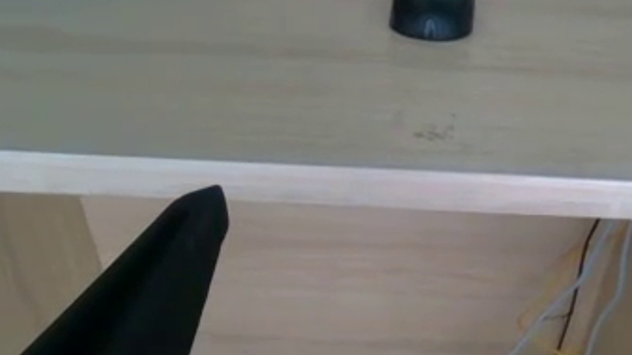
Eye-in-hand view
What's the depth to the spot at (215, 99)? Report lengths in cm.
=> About 29.2 cm.
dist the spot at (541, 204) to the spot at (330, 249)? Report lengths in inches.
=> Close to 23.2 in.
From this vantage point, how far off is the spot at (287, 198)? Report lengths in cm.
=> Roughly 24.7 cm from the viewpoint.
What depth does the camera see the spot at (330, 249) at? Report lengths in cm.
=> The camera is 81.3 cm from the spot at (330, 249).
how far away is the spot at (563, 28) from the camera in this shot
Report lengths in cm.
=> 36.9 cm from the camera.
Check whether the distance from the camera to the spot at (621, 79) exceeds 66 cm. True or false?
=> false
